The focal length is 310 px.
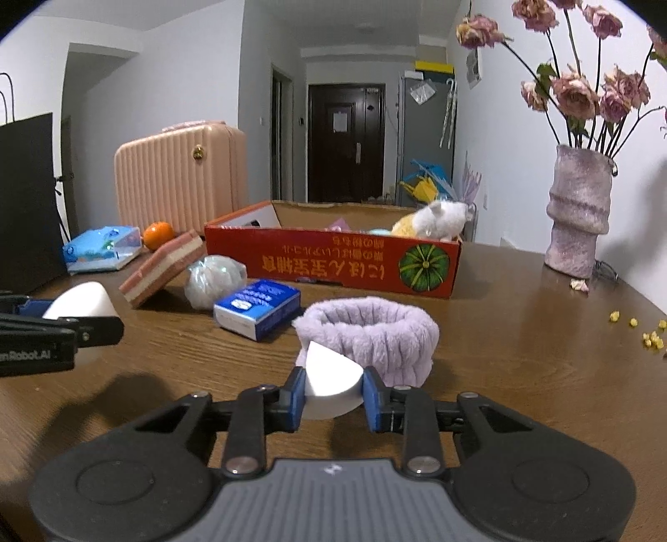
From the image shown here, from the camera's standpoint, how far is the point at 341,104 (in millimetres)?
4090

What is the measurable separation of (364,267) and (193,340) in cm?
20.6

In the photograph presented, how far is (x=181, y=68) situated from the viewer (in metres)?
2.173

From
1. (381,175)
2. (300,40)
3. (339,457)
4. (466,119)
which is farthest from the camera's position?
(381,175)

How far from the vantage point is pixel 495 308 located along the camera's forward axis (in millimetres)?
337

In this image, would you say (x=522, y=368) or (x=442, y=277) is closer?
(x=522, y=368)

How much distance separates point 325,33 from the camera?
2988mm

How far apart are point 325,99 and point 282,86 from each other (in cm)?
93.8

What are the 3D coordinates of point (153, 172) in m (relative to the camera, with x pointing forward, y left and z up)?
(0.532, 0.382, 0.270)

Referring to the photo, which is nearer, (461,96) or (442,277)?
(442,277)

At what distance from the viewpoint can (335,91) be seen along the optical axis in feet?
13.117

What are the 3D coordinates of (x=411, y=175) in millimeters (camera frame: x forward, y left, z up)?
(2633, -708, 1151)

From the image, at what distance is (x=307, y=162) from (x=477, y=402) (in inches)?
199.07

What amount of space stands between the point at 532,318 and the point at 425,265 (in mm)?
147

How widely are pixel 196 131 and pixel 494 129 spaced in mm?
1653

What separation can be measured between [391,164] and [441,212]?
15.072 feet

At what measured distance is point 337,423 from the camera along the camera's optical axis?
190mm

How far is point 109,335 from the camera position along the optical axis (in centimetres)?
15.3

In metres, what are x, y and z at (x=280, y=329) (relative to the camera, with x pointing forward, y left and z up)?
(0.290, 0.051, -0.027)

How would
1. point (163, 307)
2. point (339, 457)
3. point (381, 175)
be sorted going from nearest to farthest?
point (339, 457), point (163, 307), point (381, 175)

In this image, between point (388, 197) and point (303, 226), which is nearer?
point (303, 226)

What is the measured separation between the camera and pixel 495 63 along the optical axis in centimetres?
120.3

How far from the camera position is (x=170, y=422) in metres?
0.074
